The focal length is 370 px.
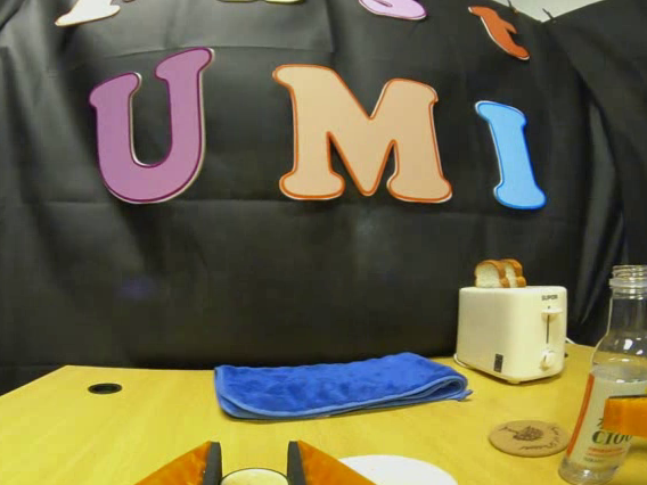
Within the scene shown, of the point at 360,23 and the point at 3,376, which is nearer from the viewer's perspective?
the point at 3,376

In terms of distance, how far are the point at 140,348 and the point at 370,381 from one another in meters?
0.43

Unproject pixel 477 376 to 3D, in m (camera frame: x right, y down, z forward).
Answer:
(0.276, 0.246, 0.551)

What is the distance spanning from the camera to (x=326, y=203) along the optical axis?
65.3cm

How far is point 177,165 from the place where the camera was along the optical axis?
0.57 meters

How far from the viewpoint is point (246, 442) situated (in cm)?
31.9

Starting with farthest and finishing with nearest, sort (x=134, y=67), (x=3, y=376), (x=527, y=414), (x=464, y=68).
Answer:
(x=464, y=68) → (x=134, y=67) → (x=3, y=376) → (x=527, y=414)

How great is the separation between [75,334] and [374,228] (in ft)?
2.01

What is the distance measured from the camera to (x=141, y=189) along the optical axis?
0.59 meters

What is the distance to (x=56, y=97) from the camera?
56.8cm

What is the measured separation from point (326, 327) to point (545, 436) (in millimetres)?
451

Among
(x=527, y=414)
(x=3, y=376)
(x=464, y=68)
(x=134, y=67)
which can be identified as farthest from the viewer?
(x=464, y=68)

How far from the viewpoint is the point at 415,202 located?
0.69 meters

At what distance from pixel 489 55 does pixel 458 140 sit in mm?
373

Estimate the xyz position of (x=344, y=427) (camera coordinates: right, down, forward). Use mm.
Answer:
(32, 236, 366)

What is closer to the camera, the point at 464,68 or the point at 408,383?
the point at 408,383

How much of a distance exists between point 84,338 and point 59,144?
44.9cm

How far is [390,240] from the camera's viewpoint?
0.68 meters

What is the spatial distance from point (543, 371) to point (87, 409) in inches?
25.98

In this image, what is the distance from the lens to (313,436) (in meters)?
0.34

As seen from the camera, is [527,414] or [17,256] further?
[17,256]

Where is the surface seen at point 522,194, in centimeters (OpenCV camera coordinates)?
(43.8, -13.1, 71.1)

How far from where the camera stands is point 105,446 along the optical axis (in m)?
0.26
